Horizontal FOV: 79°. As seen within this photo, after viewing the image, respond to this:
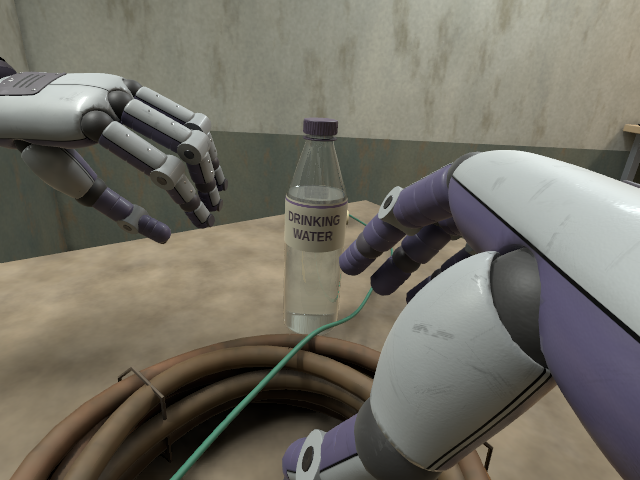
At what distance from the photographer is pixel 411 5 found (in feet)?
6.427

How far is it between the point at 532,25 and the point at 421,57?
1.931 feet

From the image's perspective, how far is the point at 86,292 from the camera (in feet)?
1.614

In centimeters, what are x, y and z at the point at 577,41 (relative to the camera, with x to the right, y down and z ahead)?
(136.4, -105.1, 206.3)

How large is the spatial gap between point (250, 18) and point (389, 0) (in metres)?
0.700

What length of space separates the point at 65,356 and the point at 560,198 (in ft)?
1.457

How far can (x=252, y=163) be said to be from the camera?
7.288 ft

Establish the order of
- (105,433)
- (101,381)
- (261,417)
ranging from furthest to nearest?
1. (101,381)
2. (261,417)
3. (105,433)

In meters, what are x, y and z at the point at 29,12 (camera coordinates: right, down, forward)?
(-1.408, -1.103, 1.888)

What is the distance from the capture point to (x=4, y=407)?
323 mm

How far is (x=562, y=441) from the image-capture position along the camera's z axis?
32.2 cm

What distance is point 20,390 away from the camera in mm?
340

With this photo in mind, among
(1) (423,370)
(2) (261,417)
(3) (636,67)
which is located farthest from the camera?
(3) (636,67)

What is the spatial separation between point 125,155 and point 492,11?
90.31 inches

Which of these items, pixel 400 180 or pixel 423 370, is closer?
pixel 423 370

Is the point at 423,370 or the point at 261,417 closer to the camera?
the point at 423,370

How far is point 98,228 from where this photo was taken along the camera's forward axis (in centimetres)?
232.4

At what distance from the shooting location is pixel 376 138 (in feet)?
7.238

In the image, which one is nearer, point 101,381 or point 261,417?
point 261,417

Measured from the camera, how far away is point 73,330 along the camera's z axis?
1.380 feet

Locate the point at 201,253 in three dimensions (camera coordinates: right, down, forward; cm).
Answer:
(-18.7, 2.1, 61.5)

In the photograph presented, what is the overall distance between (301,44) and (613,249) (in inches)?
86.27

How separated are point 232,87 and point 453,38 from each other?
1184mm
